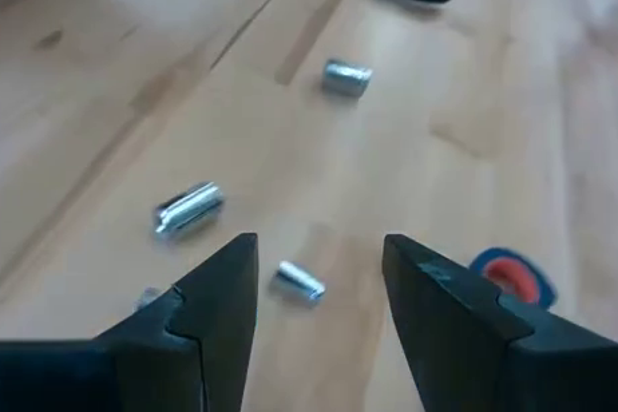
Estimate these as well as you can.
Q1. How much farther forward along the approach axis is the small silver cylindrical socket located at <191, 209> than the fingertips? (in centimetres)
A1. 7

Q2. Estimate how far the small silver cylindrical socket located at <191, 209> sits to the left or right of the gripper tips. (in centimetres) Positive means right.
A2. -5

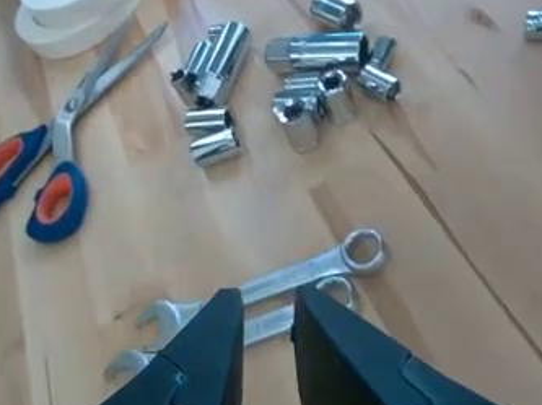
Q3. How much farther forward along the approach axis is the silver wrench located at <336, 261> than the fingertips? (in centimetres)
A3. 13

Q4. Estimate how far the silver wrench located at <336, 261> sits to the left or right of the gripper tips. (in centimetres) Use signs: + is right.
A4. 3

